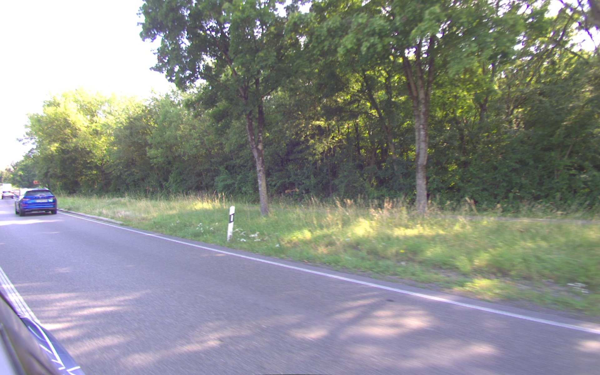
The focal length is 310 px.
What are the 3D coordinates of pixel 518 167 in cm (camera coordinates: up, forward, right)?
(93, 1581, 1133)

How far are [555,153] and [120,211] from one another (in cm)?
2258

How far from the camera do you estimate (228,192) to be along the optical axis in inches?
1060

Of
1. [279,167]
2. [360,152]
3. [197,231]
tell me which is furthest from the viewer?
[279,167]

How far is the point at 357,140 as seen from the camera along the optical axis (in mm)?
19075

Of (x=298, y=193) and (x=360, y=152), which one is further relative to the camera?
(x=360, y=152)

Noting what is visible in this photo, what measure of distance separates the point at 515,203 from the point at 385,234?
11217 mm

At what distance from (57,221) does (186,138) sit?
1559 cm

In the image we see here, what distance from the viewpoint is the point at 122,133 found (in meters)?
30.1

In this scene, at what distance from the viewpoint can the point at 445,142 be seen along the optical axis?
1720cm

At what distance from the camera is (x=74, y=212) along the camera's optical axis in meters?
20.3

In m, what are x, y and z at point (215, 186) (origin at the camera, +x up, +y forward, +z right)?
(0.02, 27.72, -7.13)

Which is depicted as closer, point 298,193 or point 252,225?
point 252,225

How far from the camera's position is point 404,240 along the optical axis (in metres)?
7.80

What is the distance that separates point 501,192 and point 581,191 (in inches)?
169

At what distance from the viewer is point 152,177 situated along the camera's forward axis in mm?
34175

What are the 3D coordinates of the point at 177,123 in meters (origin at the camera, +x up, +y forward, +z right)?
(5.87, 29.88, -11.30)

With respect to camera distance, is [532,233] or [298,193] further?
[298,193]

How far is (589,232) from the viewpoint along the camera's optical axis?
8152 millimetres

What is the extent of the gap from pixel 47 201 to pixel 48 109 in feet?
88.6

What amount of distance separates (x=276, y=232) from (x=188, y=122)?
20751mm

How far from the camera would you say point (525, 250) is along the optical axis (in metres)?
6.03

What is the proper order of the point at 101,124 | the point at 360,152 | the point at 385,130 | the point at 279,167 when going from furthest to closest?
the point at 101,124, the point at 279,167, the point at 360,152, the point at 385,130
